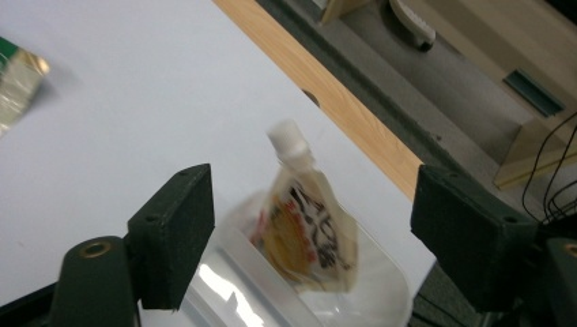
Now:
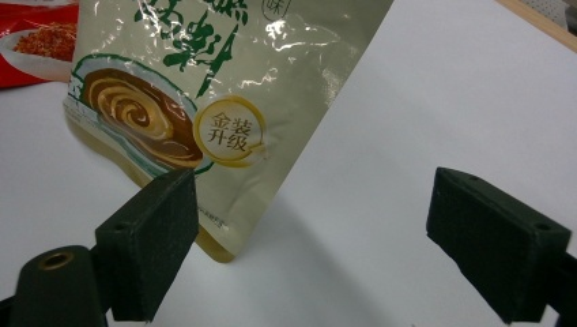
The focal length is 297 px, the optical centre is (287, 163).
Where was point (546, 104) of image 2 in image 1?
[224, 103]
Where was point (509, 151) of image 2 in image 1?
[168, 136]
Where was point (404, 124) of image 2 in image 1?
[86, 116]
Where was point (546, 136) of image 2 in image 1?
[208, 126]
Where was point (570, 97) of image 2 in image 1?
[249, 99]
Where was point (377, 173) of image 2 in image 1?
[41, 150]
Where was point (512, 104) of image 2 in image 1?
[194, 103]
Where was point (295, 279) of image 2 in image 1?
out of view
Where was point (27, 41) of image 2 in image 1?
out of view
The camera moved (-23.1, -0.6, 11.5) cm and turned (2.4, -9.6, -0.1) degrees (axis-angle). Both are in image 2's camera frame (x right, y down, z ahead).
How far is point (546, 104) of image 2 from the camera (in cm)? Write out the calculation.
In image 1: (224, 103)
Lens distortion: small
Corrected for the turn = (224, 103) rotated by (-2.4, 9.6, 0.1) degrees = (275, 117)
Disparity in x = 275 - 546 = -271 px
Pixels from centre = 275 - 287 = -12 px
Depth = (focal length * move right - pixels from centre * move ahead) / disparity = (297 * (-23.1) - (-12) * 11.5) / (-271) = (-6860.7 - (-138)) / (-271) = -6722.7 / (-271) = 24.8 cm
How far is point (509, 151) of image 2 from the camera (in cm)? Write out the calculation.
In image 1: (168, 136)
Lens distortion: small
Corrected for the turn = (168, 136) rotated by (-2.4, 9.6, 0.1) degrees = (223, 149)
Disparity in x = 223 - 509 = -286 px
Pixels from centre = 223 - 287 = -64 px
Depth = (focal length * move right - pixels from centre * move ahead) / disparity = (297 * (-23.1) - (-64) * 11.5) / (-286) = (-6860.7 - (-736)) / (-286) = -6124.7 / (-286) = 21.4 cm
